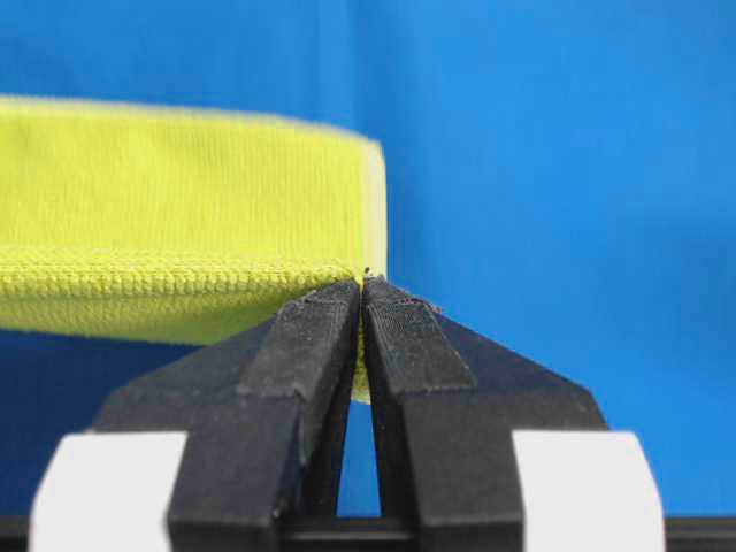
In this picture, how far from the camera is pixel (490, 138)? Roughly is fine. Don't use digits. Answer: two hundred thirteen millimetres
What is the distance between pixel (361, 496) and pixel (603, 259), measured point to point? Roughly is fine. Don't use digits. Answer: ninety-four millimetres
From the camera, how far is pixel (612, 151)? Roughly is fine. Don't use digits. Answer: two hundred sixteen millimetres
How much distance lies between pixel (490, 138) and pixel (674, 427), point to point? Roughly is fine. Don't use digits. Answer: ninety-four millimetres
depth from camera for pixel (603, 259)
Roughly is fine. Don't use digits. Answer: two hundred seven millimetres
Would pixel (672, 493) be more than 300 millimetres from the camera in this shot? Answer: no
